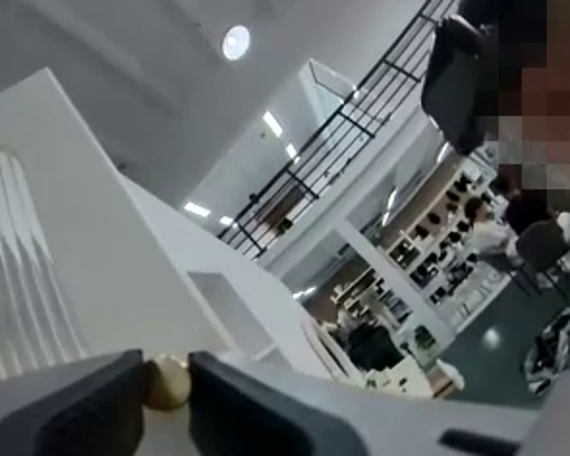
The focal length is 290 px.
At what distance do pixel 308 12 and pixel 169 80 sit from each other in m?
3.149

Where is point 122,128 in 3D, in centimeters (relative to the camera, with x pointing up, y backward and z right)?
(183.1, -447.9, -281.2)

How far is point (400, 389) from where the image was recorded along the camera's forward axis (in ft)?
7.002

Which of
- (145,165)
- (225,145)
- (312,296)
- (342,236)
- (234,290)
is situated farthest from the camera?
(312,296)

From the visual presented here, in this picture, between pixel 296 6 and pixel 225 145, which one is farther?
pixel 225 145

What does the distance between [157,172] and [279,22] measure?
392.0cm

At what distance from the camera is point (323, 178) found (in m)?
5.692

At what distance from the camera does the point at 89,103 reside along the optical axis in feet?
12.203

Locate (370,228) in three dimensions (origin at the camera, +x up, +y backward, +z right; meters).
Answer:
(-0.028, -6.604, 1.822)

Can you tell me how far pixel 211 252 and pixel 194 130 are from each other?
171.91 inches

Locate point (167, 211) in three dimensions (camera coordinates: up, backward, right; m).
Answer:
(0.108, -1.849, -0.779)

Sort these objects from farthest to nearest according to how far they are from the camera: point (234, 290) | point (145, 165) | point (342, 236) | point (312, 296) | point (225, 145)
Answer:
point (312, 296) → point (225, 145) → point (145, 165) → point (342, 236) → point (234, 290)

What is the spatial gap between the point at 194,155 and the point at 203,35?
2.475m

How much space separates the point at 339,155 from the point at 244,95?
2.212m

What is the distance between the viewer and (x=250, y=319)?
0.961m

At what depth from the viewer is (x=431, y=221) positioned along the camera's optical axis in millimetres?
5124

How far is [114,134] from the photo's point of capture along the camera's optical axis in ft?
14.610

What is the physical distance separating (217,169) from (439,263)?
14.933 feet

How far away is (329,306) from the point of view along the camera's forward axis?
7976 mm

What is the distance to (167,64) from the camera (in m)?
4.204

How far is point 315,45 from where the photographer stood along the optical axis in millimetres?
5956

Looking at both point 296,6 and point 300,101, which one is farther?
point 300,101

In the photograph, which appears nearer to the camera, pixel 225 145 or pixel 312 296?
pixel 225 145
